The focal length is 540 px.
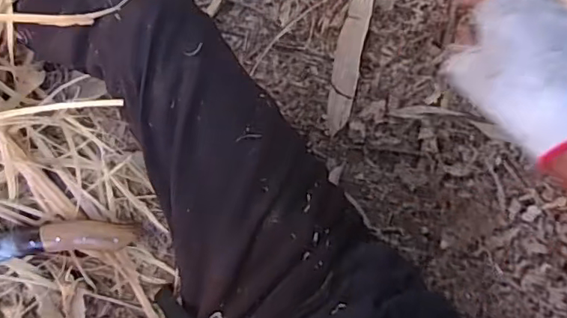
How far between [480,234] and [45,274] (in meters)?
0.512

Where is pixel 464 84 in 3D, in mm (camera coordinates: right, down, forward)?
(141, -61, 479)

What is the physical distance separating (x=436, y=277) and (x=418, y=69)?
0.228 meters

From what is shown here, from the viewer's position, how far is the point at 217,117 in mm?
476

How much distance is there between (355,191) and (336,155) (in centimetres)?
4.7

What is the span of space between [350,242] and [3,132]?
0.414 meters

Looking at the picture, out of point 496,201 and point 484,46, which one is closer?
point 484,46

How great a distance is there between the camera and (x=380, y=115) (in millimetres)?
638

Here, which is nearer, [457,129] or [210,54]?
[210,54]

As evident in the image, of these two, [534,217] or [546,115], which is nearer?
[546,115]

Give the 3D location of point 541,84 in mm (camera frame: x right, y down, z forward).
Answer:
(186, -57, 454)

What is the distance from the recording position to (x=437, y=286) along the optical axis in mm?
648

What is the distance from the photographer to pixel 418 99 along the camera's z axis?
0.637m

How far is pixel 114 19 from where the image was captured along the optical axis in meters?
0.475

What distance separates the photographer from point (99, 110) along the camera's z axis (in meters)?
0.680

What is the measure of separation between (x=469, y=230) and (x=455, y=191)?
0.139 feet

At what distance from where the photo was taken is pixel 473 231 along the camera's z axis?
629 mm

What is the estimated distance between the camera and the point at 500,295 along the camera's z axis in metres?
0.634

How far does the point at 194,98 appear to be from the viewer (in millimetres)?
470

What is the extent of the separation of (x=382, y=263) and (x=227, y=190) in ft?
0.486

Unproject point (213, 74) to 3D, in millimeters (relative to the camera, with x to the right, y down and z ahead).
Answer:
(-63, -75, 476)
